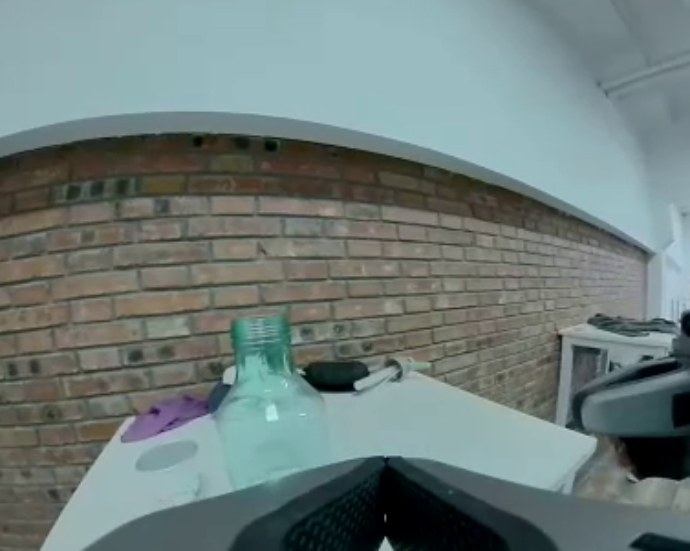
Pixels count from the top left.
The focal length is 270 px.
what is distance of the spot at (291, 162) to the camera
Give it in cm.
81.2 cm
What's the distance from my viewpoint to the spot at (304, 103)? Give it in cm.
68.6 cm
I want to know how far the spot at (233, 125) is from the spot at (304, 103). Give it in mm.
187 mm
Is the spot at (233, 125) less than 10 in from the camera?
No
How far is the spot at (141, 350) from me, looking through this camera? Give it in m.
0.618 m
